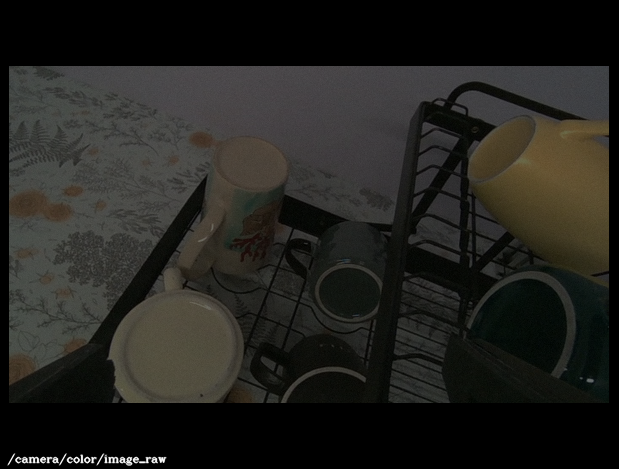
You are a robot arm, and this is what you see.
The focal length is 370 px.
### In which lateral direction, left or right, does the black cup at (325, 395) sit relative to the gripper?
right

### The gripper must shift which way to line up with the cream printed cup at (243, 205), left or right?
left

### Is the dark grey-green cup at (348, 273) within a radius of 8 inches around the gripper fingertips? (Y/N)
N.

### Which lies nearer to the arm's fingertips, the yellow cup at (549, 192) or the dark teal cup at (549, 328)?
dark teal cup

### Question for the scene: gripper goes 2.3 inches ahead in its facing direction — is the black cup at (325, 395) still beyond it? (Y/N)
Y.

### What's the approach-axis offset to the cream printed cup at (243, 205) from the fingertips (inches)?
9.6

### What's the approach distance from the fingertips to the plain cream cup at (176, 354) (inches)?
5.5

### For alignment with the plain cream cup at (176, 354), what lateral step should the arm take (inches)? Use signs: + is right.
-3.3

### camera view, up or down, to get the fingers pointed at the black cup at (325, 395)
down

